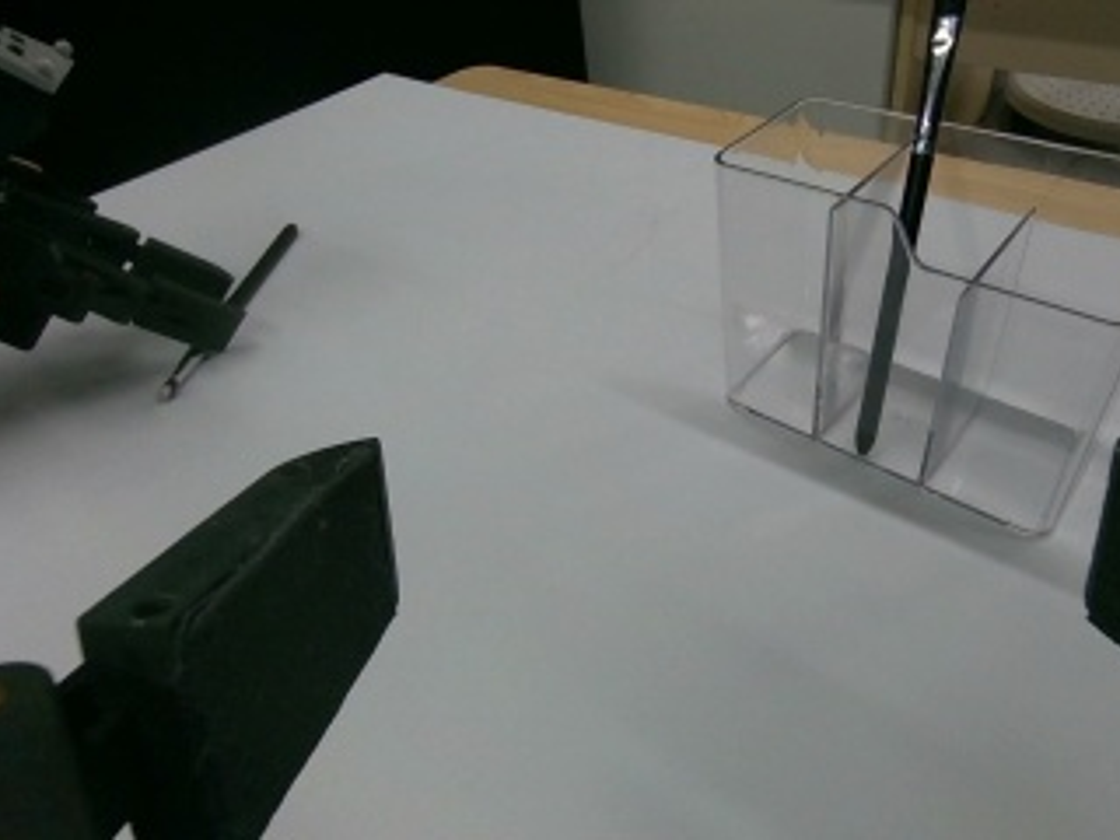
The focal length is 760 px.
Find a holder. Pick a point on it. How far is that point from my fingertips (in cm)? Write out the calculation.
Where the fingertips would meet: pixel (730, 463), depth ≈ 11.2 cm
Holder: pixel (1055, 232), depth ≈ 23.9 cm
Forward = object depth − fingertip depth = 23.9 − 11.2 = 12.7 cm
Right of the fingertips ≈ 11.3 cm
Down from the fingertips ≈ -6.5 cm
Straight-line distance = √(forward² + right² + down²) = √(12.7² + 11.3² + (-6.5)²) = 18.2 cm
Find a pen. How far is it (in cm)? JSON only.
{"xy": [897, 288], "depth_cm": 21.7}
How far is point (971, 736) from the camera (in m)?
0.198
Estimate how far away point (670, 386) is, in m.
0.313
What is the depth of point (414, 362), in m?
0.338
